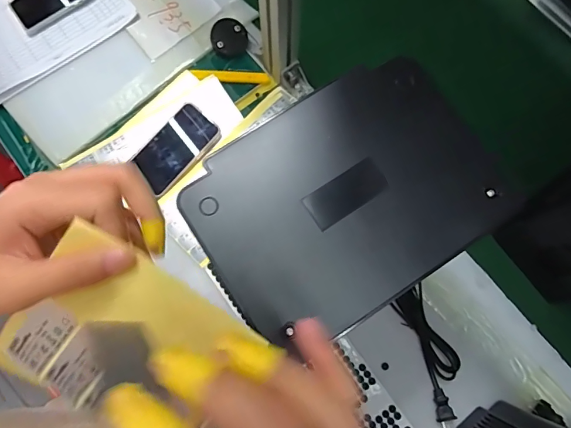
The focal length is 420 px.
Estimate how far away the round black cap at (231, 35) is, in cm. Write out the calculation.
Opposite edges: (229, 18), (229, 58)
Physical span ~ 6.6 cm
Span in the image = 58 - 18 = 40 px
Distance = focal length * physical span / span in the image = 420 * 6.6 / 40 = 69.3 cm
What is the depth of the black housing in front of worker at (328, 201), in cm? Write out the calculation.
Opposite edges: (224, 287), (468, 125)
Physical span ~ 19.0 cm
Span in the image = sqrt((468 - 224)**2 + (287 - 125)**2) = 293 px
Distance = focal length * physical span / span in the image = 420 * 19.0 / 293 = 27.2 cm
